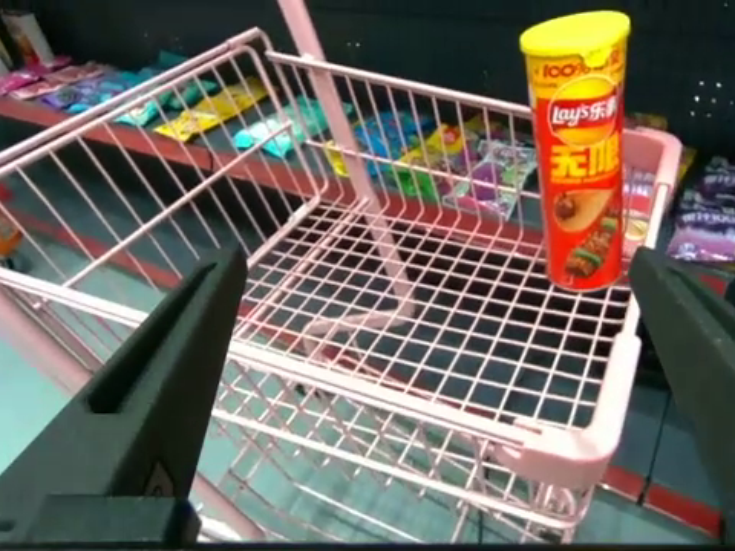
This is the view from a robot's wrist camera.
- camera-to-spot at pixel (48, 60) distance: 1.512 m
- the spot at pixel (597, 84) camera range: 0.318 m
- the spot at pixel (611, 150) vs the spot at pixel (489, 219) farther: The spot at pixel (489, 219)
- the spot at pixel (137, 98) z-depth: 0.489 m
